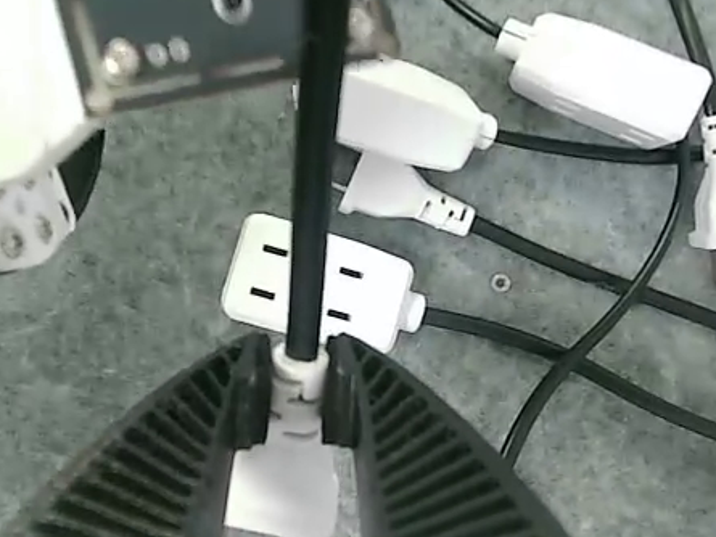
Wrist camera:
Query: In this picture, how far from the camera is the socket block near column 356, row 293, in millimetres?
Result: ~206 mm
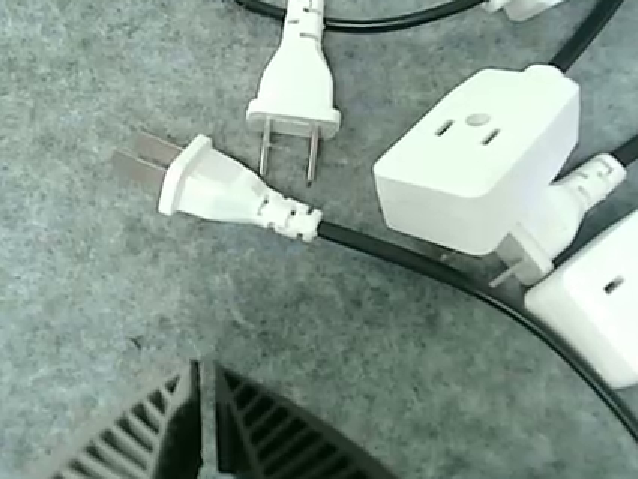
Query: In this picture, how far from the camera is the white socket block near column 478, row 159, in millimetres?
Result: ~122 mm
